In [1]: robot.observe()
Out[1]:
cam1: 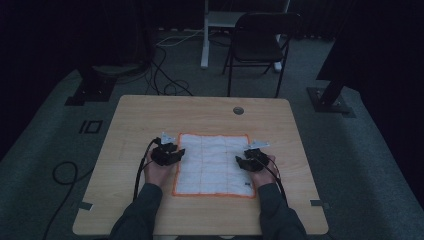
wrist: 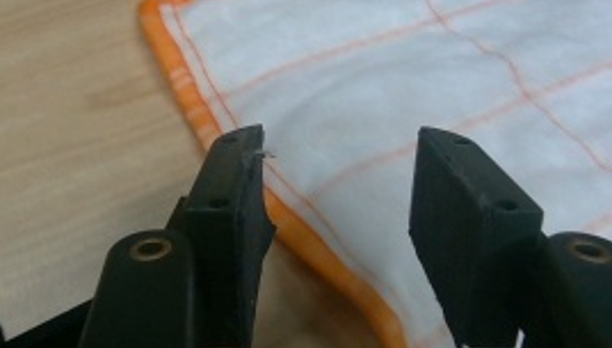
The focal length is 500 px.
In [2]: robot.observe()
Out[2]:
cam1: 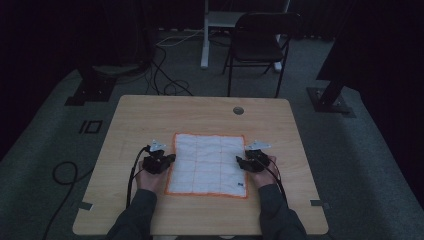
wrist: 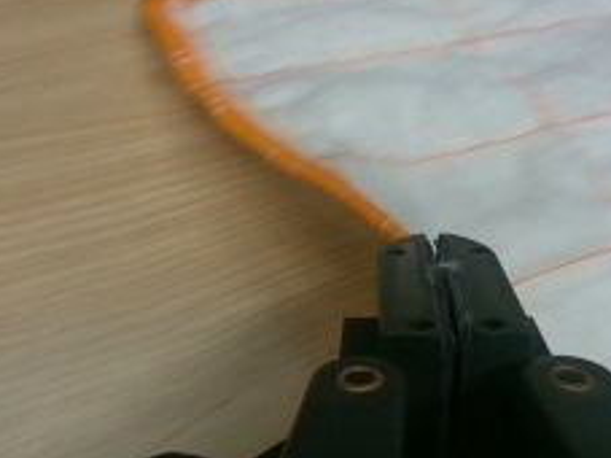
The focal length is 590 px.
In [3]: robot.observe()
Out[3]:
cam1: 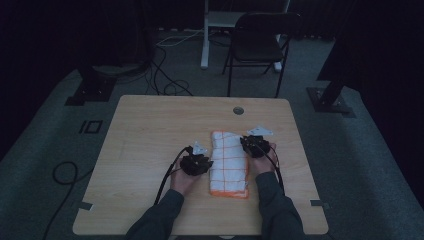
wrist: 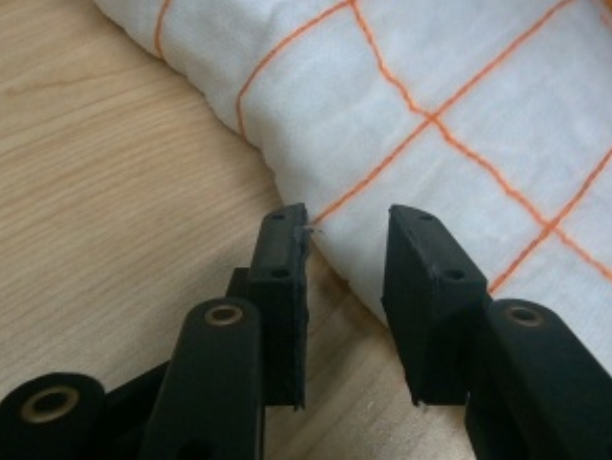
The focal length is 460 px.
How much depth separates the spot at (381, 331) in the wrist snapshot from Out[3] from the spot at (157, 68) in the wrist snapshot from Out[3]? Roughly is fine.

35 millimetres.

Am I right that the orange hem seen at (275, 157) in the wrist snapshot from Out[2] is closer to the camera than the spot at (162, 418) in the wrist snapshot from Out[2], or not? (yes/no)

no

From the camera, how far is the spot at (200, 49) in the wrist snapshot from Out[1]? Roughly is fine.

Its depth is about 158 millimetres.

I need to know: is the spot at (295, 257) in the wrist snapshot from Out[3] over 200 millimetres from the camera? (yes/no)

no

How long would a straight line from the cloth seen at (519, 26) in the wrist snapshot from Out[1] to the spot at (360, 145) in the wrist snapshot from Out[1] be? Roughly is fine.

They're about 82 millimetres apart.

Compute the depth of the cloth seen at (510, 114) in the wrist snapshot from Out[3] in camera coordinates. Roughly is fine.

Looks like 147 millimetres.

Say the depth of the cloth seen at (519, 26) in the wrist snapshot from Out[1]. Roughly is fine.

Maybe 178 millimetres.

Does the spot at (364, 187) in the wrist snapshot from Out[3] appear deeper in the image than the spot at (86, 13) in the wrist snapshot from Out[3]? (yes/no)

no

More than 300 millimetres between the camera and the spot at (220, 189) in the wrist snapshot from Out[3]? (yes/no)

no

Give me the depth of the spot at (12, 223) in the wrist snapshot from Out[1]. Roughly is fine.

Around 125 millimetres.

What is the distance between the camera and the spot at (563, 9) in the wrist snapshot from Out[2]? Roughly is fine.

That's 209 millimetres.

